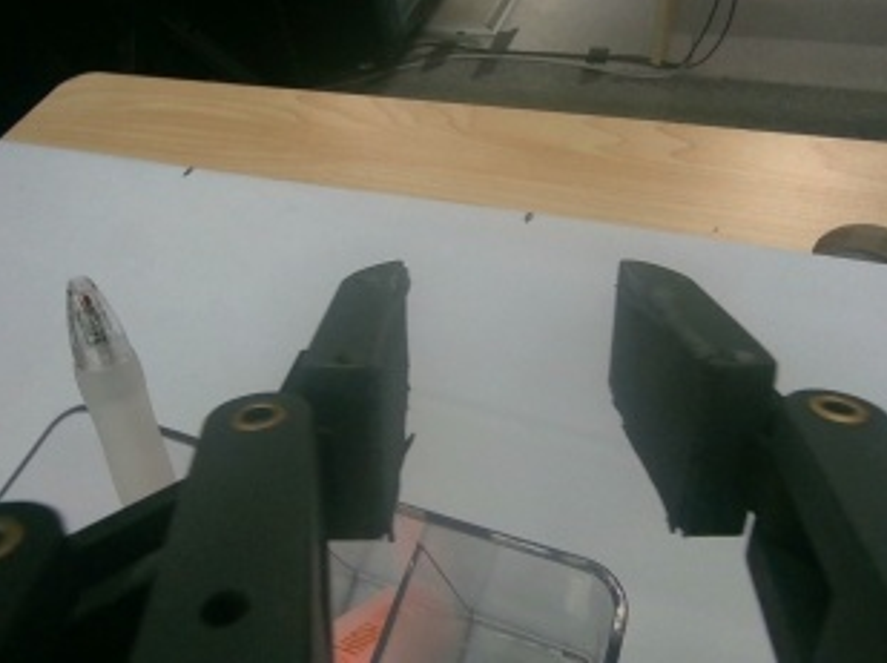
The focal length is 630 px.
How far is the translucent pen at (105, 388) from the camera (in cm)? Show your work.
Physical span ≈ 1.1 cm
Edges: (85, 396), (142, 376)
Span in pixels = √((142 − 85)² + (396 − 376)²) = 60 px
Depth = focal length × physical span ÷ span in pixels = 630 × 1.1 ÷ 60 = 11.6 cm
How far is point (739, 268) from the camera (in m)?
0.259
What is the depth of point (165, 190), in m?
0.346
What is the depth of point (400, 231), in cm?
30.1
